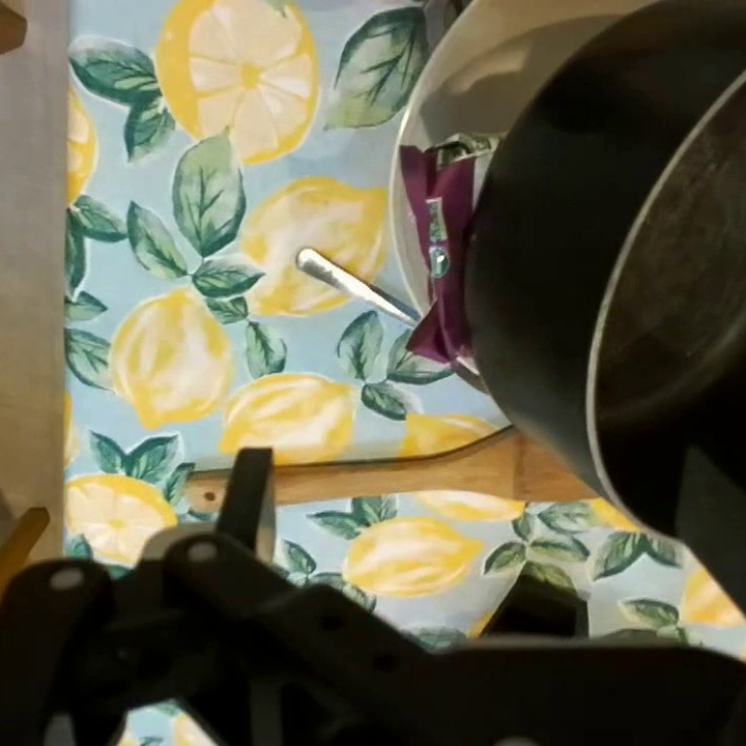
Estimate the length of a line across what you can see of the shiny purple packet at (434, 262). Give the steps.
Real span ≈ 8.2 cm
Endpoints: (423, 355), (449, 140)
Span in pixels = √((449 - 423)² + (355 - 140)²) = 217 px
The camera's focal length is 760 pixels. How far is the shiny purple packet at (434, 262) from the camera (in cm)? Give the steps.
Distance = focal length × real span / span in pixels = 760 × 8.2 / 217 = 28.7 cm
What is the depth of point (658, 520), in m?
0.274
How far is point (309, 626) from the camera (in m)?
0.090
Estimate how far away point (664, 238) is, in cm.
32.3
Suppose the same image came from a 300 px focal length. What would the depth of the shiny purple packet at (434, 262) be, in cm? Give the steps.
Distance = focal length × real span / span in pixels = 300 × 8.2 / 217 = 11.3 cm
